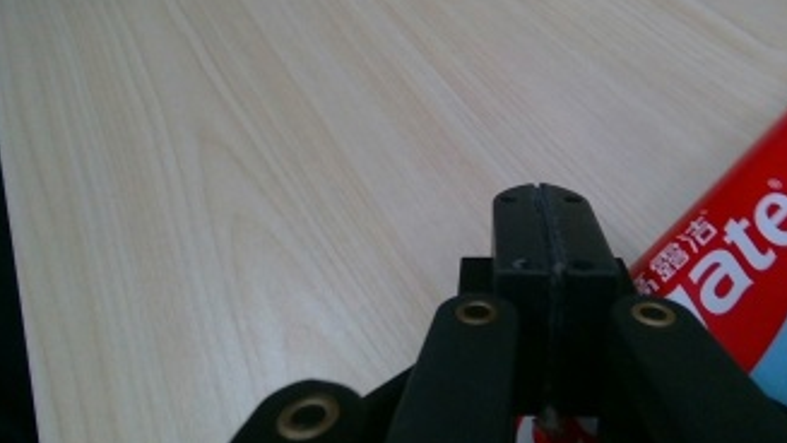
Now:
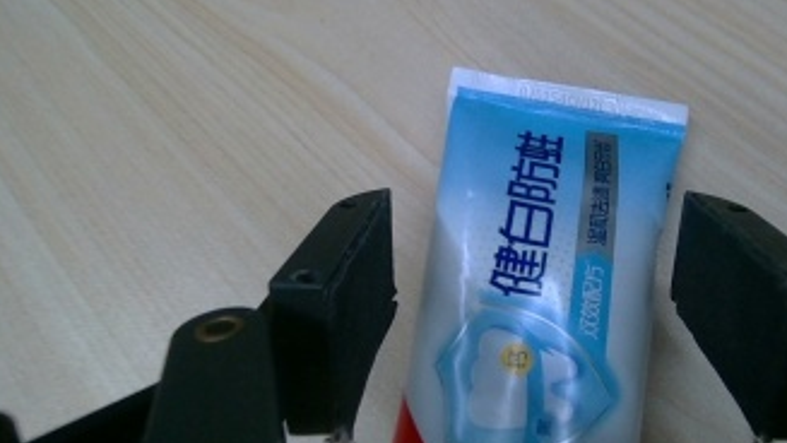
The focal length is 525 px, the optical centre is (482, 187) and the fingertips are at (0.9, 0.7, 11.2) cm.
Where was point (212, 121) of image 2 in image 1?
[569, 9]
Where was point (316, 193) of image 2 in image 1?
[662, 59]
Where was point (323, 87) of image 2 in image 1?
out of view
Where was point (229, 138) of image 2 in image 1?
[584, 20]
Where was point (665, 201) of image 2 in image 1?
out of view
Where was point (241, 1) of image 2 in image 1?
out of view
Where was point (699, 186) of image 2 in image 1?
out of view
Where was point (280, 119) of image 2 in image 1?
[625, 9]
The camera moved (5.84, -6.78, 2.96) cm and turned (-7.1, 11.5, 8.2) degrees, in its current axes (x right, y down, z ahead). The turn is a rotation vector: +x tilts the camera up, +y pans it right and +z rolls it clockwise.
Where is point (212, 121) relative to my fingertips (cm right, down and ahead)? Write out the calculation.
Match in image 1: (569, 9)
Lens distortion: small
Corrected for the turn = (569, 9) rotated by (7.1, -11.5, -8.2) degrees = (433, -69)
Parallax in x = 433 - 212 = 221 px
Pixels from centre = 433 - 482 = -49 px
Depth = (focal length * move right - pixels from centre * move ahead) / parallax = (525 * 5.84 - (-49) * 2.96) / 221 = (3066 - (-145.04)) / 221 = 3211.04 / 221 = 14.5 cm
Right of the camera = (x - centre x) * depth / focal length = (212 - 482) * 14.5 / 525 = -7.5 cm
Down from the camera = (y - centre y) * depth / focal length = (121 - 187) * 14.5 / 525 = -1.8 cm
Offset = (right, down, depth) - fingertips = (-7.5, -1.8, 14.5) - (0.9, 0.7, 11.2) = (-8.4, -2.5, 3.3) cm
Between the fingers? no
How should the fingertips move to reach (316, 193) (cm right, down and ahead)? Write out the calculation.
Match in image 1: (662, 59)
Lens distortion: small
Corrected for the turn = (662, 59) rotated by (7.1, -11.5, -8.2) degrees = (531, -22)
Parallax in x = 531 - 316 = 215 px
Pixels from centre = 531 - 482 = 49 px
Depth = (focal length * move right - pixels from centre * move ahead) / parallax = (525 * 5.84 - 49 * 2.96) / 215 = (3066 - 145.04) / 215 = 2920.96 / 215 = 13.6 cm
Right of the camera = (x - centre x) * depth / focal length = (316 - 482) * 13.6 / 525 = -4.3 cm
Down from the camera = (y - centre y) * depth / focal length = (193 - 187) * 13.6 / 525 = 0.2 cm
Offset = (right, down, depth) - fingertips = (-4.3, 0.2, 13.6) - (0.9, 0.7, 11.2) = (-5.2, -0.5, 2.4) cm
Between the fingers? no
